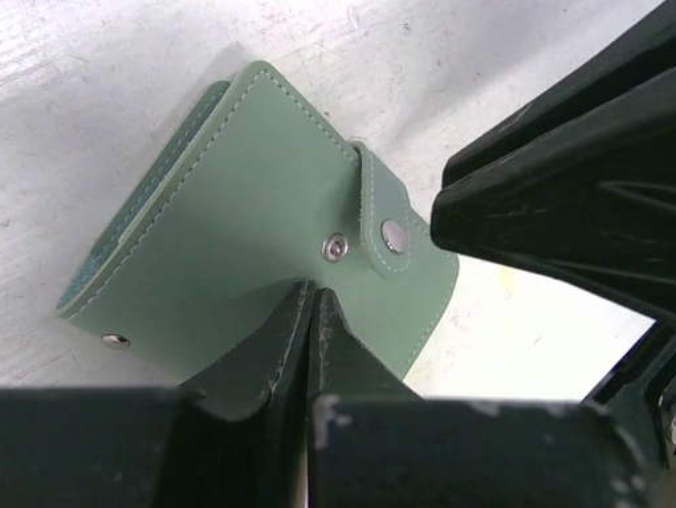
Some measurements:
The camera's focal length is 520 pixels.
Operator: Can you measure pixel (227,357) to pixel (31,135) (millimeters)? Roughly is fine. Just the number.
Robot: 75
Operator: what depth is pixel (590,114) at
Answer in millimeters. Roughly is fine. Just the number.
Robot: 89
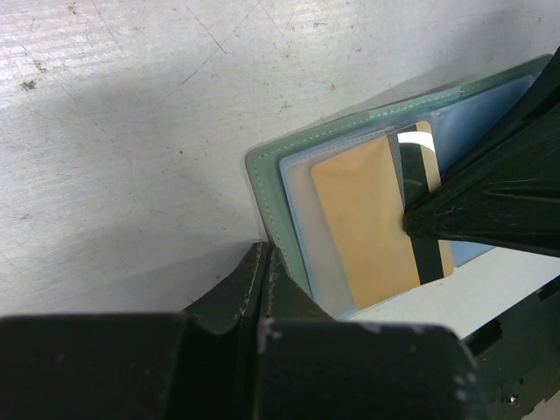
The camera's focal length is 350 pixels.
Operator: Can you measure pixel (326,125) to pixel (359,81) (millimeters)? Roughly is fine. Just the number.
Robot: 25
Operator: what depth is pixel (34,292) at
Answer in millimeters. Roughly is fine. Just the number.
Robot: 116
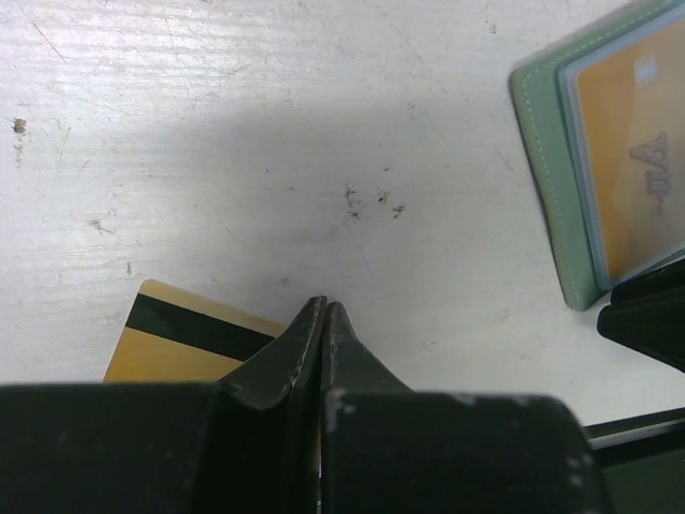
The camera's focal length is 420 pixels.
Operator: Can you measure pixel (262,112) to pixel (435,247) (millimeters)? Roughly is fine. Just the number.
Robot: 76
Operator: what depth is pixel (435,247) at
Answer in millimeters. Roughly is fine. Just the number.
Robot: 155
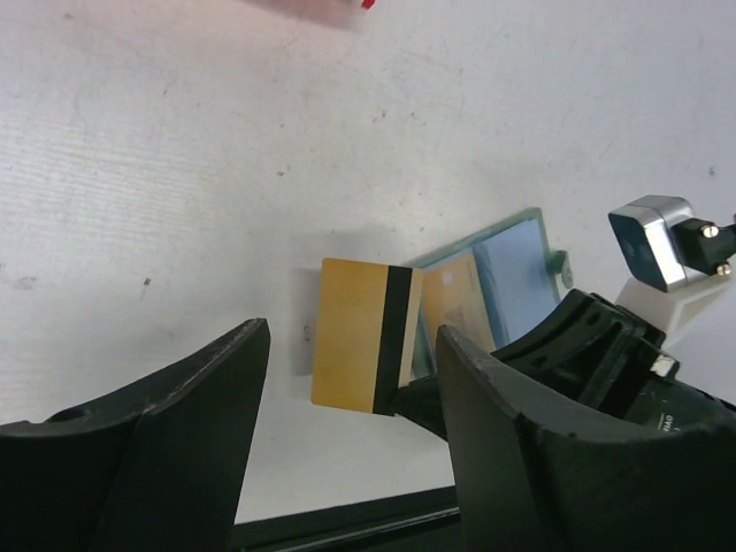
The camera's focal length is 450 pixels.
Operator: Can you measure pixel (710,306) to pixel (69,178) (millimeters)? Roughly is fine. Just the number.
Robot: 309
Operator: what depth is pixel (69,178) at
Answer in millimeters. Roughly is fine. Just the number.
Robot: 220
